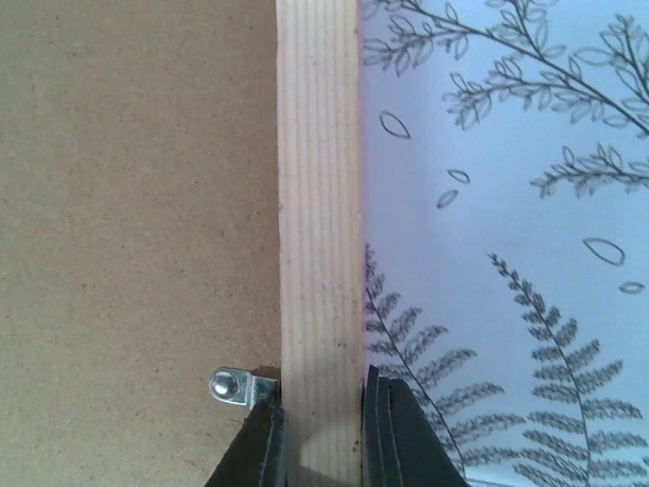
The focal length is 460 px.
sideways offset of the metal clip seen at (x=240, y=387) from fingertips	left: 17 millimeters
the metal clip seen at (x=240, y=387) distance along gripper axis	10 millimeters
